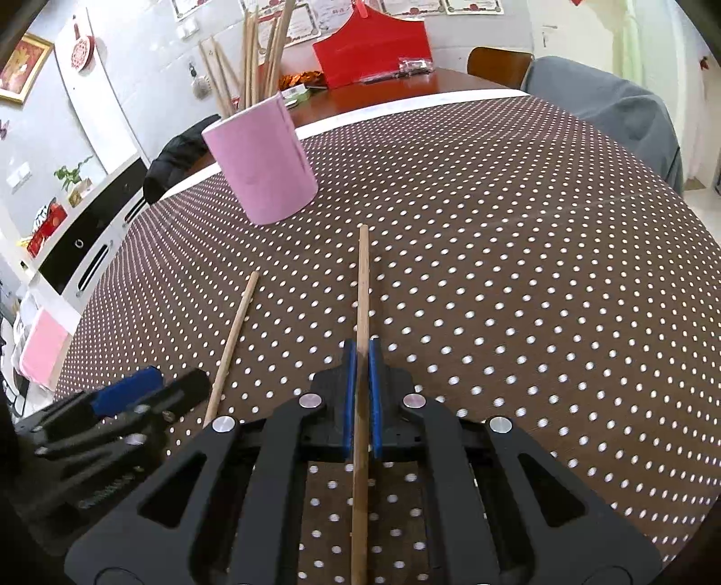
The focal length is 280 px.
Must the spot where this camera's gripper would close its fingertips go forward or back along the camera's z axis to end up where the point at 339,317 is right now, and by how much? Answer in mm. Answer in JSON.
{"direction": "forward", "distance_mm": 29}

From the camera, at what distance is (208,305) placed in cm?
19.7

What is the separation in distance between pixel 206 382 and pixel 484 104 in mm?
491

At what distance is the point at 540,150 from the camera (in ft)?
0.733

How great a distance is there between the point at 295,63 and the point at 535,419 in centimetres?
130.6

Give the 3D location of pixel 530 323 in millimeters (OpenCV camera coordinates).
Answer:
(86, 24, 123)

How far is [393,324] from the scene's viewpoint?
0.146 metres

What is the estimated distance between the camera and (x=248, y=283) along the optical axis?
0.637ft

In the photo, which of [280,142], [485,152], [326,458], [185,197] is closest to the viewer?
[326,458]

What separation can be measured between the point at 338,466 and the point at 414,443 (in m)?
0.061

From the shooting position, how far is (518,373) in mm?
109

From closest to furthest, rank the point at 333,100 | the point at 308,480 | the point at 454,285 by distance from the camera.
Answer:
the point at 308,480
the point at 454,285
the point at 333,100

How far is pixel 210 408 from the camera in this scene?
132 millimetres

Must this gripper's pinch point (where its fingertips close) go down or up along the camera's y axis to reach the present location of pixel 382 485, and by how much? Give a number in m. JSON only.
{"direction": "down", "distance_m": 0.052}

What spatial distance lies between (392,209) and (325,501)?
0.646ft

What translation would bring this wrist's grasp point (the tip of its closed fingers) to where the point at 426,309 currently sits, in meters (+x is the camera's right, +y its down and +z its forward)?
(0.033, -0.019, 0.017)

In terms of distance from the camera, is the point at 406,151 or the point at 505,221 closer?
the point at 505,221

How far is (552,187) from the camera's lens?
184 mm

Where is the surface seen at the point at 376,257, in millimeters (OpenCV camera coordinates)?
(9, -13, 182)

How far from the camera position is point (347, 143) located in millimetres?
337

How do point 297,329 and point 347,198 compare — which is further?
point 347,198

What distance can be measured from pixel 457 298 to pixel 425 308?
1.9cm

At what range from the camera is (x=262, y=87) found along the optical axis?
21.3cm

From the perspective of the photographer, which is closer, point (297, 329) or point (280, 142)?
point (297, 329)

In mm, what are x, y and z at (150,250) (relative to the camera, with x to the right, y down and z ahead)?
(-307, -39, 313)

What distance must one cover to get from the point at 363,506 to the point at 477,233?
0.169m

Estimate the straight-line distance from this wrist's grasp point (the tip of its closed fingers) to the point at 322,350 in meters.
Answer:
0.029
